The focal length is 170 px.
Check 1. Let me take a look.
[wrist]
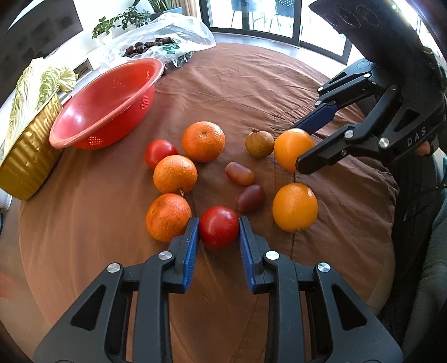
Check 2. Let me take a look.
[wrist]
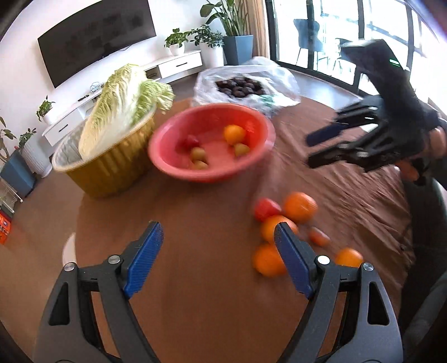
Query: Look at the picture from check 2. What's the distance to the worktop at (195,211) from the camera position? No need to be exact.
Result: It's about 237 mm away.
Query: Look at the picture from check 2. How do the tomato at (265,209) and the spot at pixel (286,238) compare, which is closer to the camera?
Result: I'd say the spot at pixel (286,238).
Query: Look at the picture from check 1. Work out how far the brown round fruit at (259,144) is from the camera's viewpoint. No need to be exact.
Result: It's roughly 147 mm from the lens.
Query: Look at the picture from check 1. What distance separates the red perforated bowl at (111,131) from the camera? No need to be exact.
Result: The camera is 166 mm from the red perforated bowl at (111,131).
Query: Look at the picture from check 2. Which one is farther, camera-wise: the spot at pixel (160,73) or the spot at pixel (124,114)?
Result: It would be the spot at pixel (160,73).
